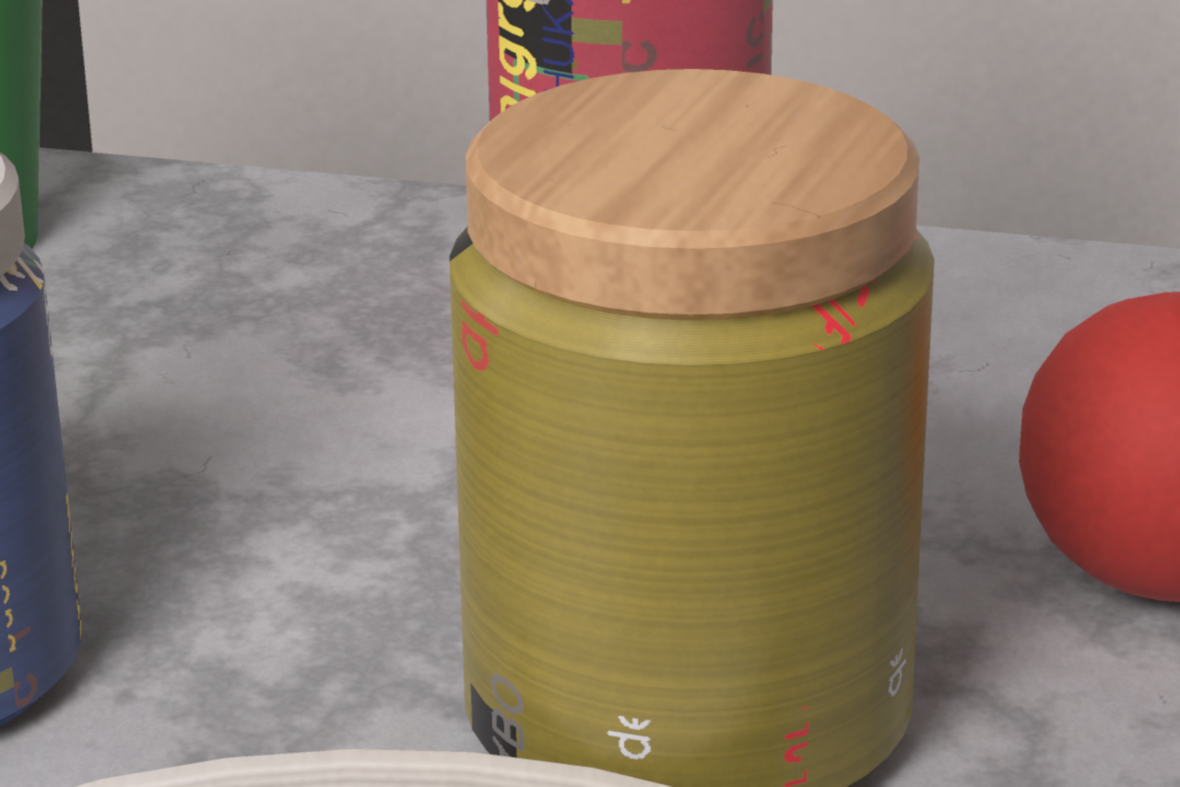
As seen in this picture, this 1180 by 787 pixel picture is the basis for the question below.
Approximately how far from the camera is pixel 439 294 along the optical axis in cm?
67.3

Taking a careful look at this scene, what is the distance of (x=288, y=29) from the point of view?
108.2cm

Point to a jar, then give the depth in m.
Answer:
(691, 428), 0.439 m

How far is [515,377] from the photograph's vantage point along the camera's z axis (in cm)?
44.9

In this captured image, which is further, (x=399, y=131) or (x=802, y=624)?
(x=399, y=131)

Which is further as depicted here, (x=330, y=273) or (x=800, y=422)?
(x=330, y=273)

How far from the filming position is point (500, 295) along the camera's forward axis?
45.1 cm

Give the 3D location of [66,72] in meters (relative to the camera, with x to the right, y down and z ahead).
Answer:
(-0.566, -0.348, 3.084)

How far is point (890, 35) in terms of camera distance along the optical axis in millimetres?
1025

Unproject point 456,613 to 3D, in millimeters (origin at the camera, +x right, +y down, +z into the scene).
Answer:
(-25, 42, 544)

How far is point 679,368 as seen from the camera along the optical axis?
0.435 m

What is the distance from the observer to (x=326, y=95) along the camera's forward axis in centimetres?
109.1

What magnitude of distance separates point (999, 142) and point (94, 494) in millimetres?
524

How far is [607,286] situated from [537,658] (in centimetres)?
7.0

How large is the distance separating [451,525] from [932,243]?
17.7 cm

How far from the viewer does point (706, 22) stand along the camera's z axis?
63.0 cm

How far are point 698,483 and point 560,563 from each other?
2.9 centimetres

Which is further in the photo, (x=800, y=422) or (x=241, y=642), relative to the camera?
(x=241, y=642)
